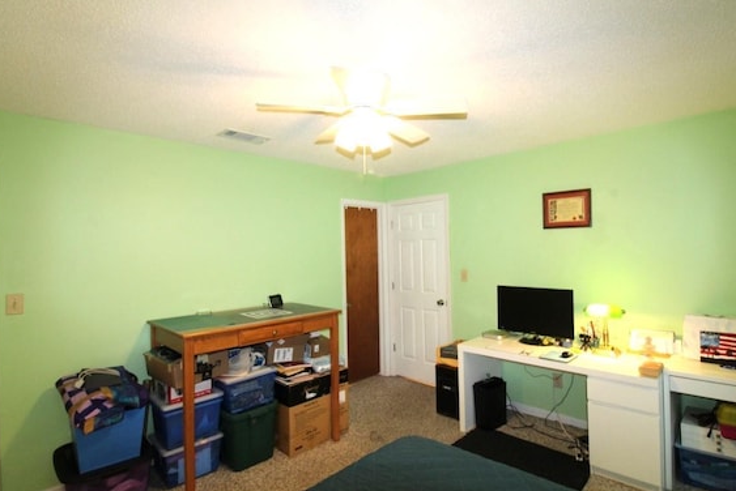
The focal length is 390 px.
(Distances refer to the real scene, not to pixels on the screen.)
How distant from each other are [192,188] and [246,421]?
6.03 ft

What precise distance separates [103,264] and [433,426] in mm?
2849

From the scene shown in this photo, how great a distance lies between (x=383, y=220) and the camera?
4.68m

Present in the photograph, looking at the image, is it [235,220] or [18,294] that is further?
[235,220]

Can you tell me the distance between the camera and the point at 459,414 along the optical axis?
3346mm

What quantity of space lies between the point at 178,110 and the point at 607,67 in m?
2.44

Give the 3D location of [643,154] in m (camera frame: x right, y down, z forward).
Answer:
(2.07, -0.68, 2.85)

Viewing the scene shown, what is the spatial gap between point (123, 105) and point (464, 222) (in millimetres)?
2982

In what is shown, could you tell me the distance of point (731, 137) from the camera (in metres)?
2.49

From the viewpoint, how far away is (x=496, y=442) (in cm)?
303

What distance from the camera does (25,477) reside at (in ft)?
8.04

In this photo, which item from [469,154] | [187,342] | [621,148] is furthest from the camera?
[469,154]

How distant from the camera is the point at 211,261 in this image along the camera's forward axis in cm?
327

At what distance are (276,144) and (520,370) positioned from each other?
298cm

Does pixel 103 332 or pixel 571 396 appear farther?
pixel 571 396

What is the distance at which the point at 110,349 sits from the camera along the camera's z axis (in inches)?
109

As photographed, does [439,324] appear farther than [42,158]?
Yes

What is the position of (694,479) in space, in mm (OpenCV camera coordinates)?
(2042, 1464, 2347)

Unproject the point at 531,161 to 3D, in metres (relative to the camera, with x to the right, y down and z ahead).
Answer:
(1.48, -0.76, 3.45)

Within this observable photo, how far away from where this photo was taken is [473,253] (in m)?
3.88

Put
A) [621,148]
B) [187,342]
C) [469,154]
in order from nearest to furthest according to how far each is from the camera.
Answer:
[187,342], [621,148], [469,154]

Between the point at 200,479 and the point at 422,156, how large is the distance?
3110 millimetres

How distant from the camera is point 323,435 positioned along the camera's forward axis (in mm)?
3086
